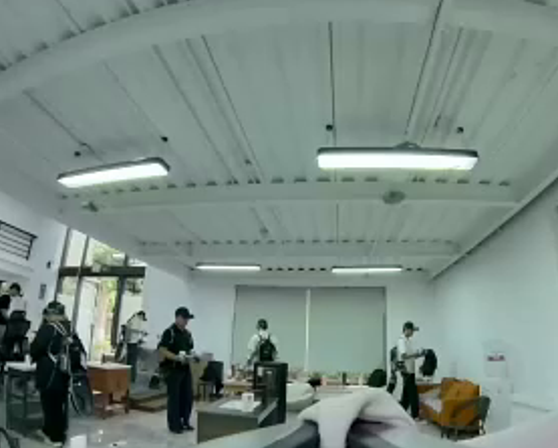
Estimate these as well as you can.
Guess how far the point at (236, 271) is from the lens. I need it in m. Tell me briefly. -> Maybe 4.92 metres.
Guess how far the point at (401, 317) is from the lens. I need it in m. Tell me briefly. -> Maybe 4.43 metres.
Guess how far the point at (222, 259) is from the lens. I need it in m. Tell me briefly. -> Maybe 4.77 metres.
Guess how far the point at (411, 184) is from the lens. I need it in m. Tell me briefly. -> Maybe 2.94 metres.
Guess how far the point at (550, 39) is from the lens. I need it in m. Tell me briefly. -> Maybe 1.11 metres.
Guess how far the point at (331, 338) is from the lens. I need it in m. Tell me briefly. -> Maybe 4.42 metres.
